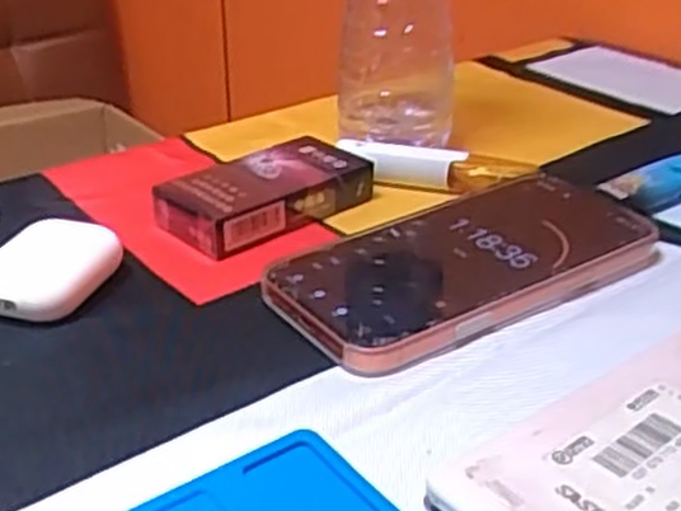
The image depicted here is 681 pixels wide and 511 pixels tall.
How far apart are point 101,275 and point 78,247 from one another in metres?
0.015

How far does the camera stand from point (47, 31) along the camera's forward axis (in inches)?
50.46

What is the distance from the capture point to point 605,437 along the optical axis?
0.986ft

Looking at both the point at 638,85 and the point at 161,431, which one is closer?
the point at 161,431

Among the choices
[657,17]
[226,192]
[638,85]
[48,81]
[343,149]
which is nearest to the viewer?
[226,192]

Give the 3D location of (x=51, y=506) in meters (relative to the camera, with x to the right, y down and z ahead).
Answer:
(-0.089, 0.078, 0.291)

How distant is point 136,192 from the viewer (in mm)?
489

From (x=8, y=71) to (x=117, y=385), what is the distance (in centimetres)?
103.6

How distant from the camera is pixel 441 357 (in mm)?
357

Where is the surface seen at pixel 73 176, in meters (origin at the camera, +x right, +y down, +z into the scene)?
(-0.143, -0.042, 0.502)

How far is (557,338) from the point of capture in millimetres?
367

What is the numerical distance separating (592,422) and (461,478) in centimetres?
5.1

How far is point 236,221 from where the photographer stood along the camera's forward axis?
0.422m

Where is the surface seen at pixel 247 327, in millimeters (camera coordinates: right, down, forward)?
(-37, 28, 375)

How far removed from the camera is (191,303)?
393mm

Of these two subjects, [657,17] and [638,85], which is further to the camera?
[657,17]

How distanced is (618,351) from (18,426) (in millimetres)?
215

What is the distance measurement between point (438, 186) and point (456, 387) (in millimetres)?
166

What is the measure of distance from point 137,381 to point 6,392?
47 millimetres

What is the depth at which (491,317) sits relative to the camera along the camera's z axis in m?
0.369

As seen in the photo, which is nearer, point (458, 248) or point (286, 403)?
point (286, 403)

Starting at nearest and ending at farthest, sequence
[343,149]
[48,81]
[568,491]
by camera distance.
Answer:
[568,491]
[343,149]
[48,81]

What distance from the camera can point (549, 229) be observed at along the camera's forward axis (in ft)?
1.408
